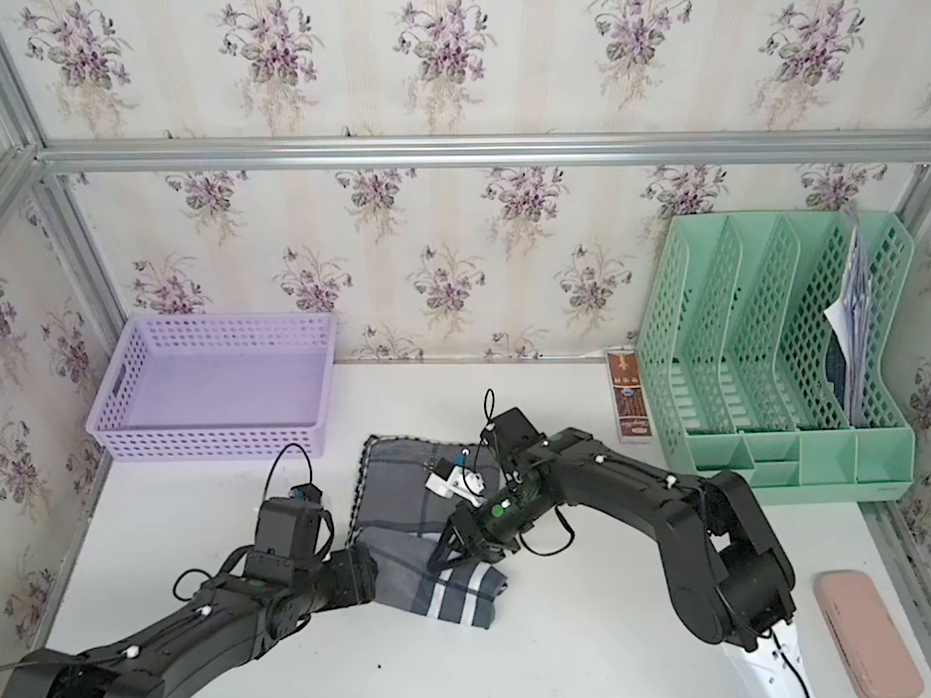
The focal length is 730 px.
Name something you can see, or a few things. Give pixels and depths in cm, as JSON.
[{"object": "pink flat case", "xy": [883, 671], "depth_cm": 87.4}, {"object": "white papers in organizer", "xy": [848, 316], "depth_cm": 93.1}, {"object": "green plastic file organizer", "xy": [773, 346], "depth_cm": 109.7}, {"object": "purple perforated plastic basket", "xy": [170, 379], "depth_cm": 122.3}]
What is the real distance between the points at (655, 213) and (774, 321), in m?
0.240
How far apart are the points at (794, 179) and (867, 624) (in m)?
0.613
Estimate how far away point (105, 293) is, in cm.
112.4
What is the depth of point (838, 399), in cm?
106.8
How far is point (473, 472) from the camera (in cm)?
96.2
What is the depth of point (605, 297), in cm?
119.2
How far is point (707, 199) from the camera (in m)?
1.066
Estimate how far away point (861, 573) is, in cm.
97.3
